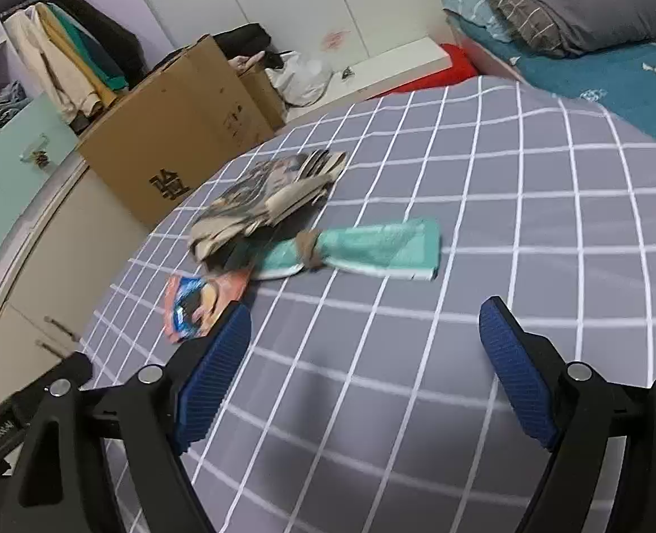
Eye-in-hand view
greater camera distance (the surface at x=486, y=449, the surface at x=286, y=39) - the surface at x=286, y=39
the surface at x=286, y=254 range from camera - 22.1 cm
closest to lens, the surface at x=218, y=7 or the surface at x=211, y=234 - the surface at x=211, y=234
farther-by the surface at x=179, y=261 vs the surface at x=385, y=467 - 17.8 cm
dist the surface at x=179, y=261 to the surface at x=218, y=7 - 133.9 cm
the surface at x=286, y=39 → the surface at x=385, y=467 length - 150.4 cm
